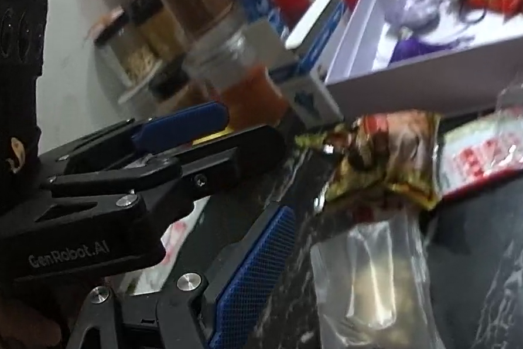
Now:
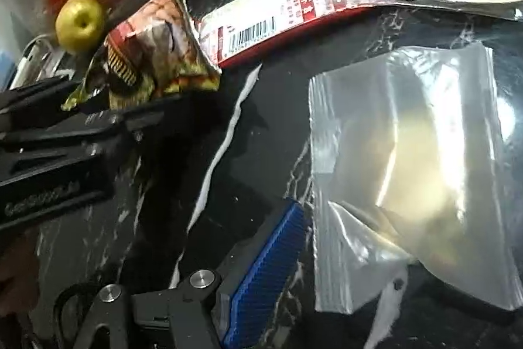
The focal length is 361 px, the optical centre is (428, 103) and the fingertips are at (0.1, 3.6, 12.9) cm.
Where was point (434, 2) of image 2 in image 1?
out of view
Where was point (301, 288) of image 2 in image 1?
out of view
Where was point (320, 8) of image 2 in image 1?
[486, 167]
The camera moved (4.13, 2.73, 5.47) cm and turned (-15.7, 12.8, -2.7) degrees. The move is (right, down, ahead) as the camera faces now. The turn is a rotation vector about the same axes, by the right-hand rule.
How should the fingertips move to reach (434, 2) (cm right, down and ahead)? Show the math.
In image 1: out of view, so can't triangulate
Depth by eye ≈ 17.0 cm
Right of the camera = (x - centre x) · depth / focal length = (434 - 428) · 17.0 / 361 = 0.3 cm
Down from the camera = (y - centre y) · depth / focal length = (2 - 103) · 17.0 / 361 = -4.8 cm
From the fingertips = (right, down, depth) - fingertips = (0.3, -4.8, 17.0) - (0.1, 3.6, 12.9) = (0.2, -8.4, 4.1) cm
Would the fingertips close on that exact spot? no
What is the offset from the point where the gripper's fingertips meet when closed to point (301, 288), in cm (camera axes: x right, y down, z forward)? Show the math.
In image 1: out of view, so can't triangulate
Depth by eye ≈ 11.4 cm
Right of the camera ≈ -4.6 cm
Down from the camera ≈ 6.8 cm
From the fingertips = (right, down, depth) - fingertips = (-4.6, 6.8, 11.4) - (0.1, 3.6, 12.9) = (-4.7, 3.2, -1.5) cm
Would the fingertips close on that exact spot? no
